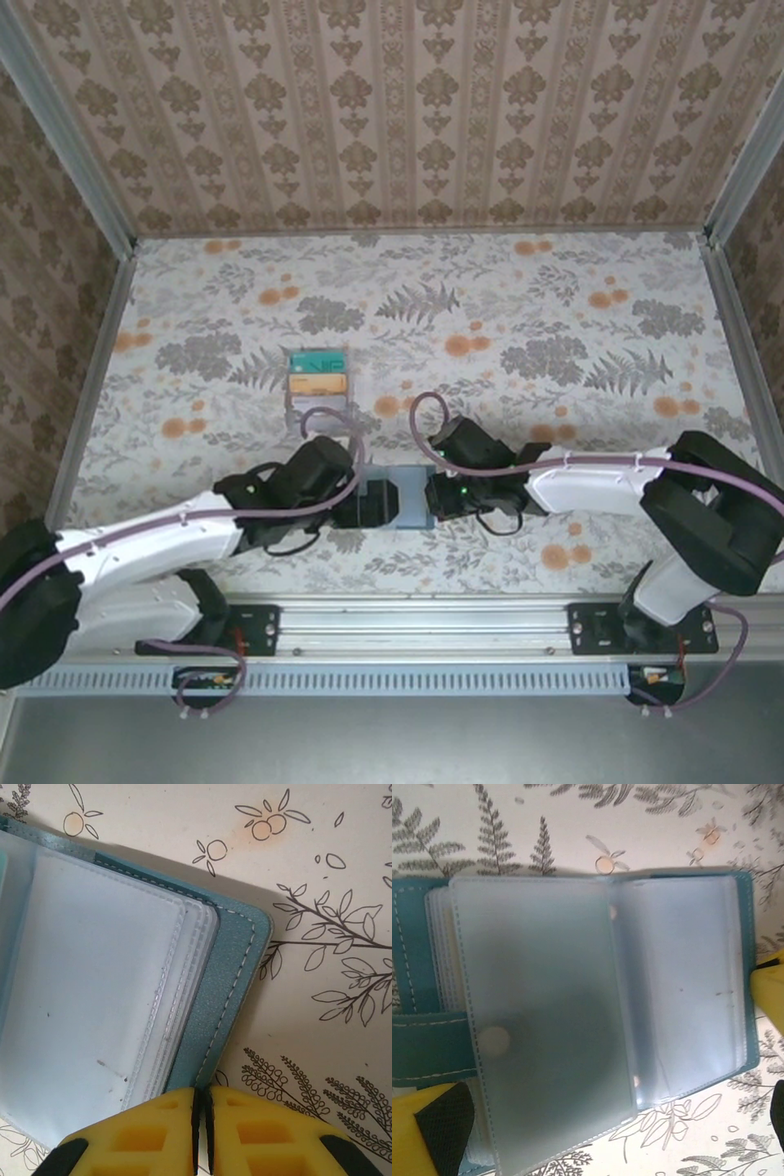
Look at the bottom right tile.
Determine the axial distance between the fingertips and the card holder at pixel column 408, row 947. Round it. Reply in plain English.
The card holder at pixel column 408, row 947 is 1 inch ahead.
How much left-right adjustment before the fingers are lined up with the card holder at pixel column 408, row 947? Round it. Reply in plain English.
3 inches to the left, approximately.
